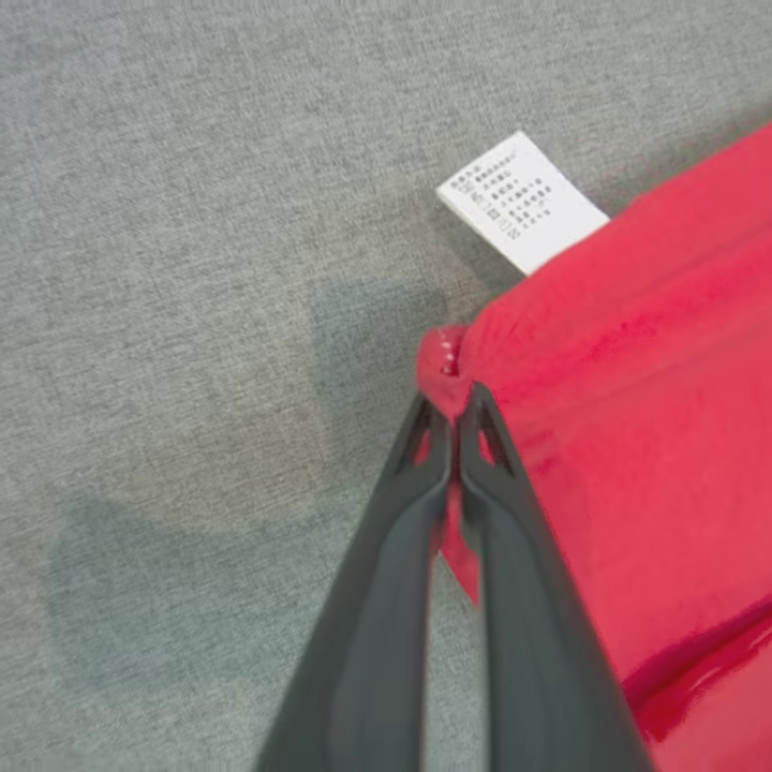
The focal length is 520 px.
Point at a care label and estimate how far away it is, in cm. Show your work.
Location: (523, 201)
Edges: (475, 159), (565, 249)
Apparent span = √((565 - 475)² + (249 - 159)²) = 127 px
Physical span ≈ 3.1 cm
Distance from the camera = focal length × physical span / apparent span = 520 × 3.1 / 127 = 12.7 cm
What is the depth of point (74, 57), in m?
0.13
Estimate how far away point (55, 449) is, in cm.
13.2
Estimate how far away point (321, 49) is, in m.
0.14
